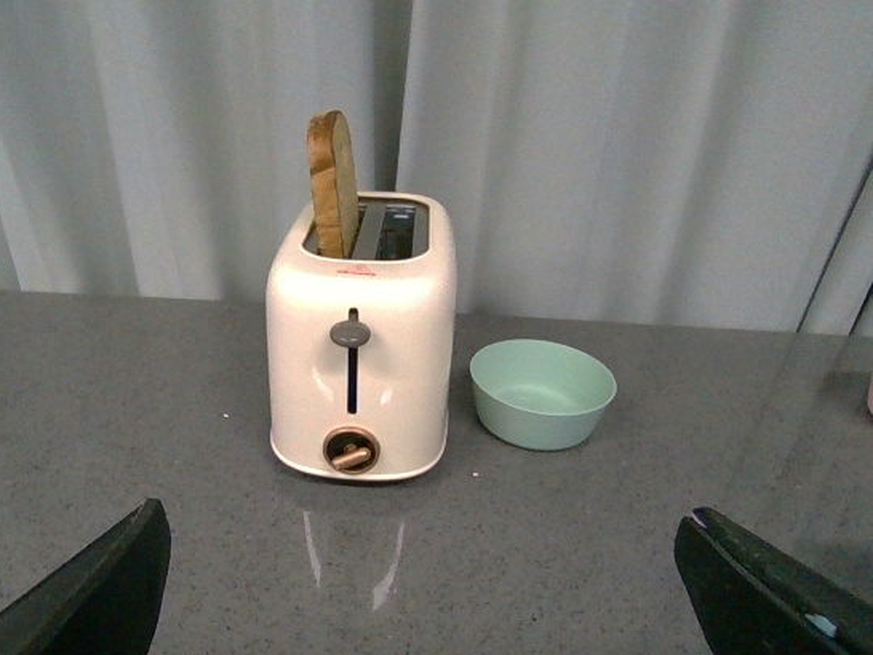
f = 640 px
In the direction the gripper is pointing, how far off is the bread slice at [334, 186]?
36.4 centimetres in the pointing direction.

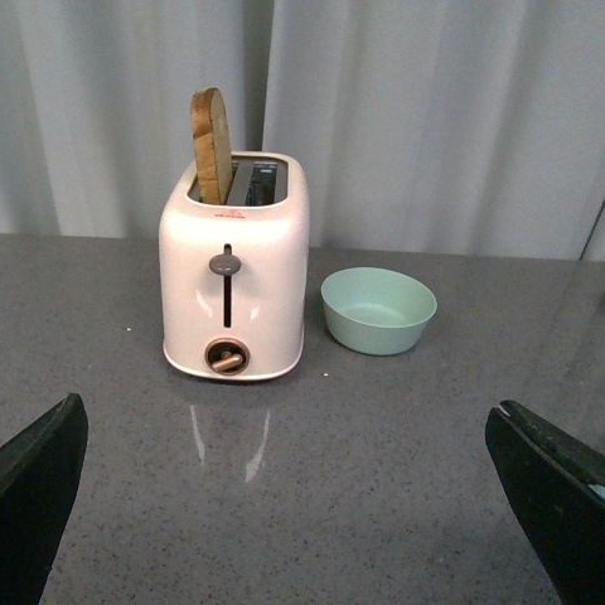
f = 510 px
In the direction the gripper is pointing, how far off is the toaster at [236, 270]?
26.5 centimetres in the pointing direction.

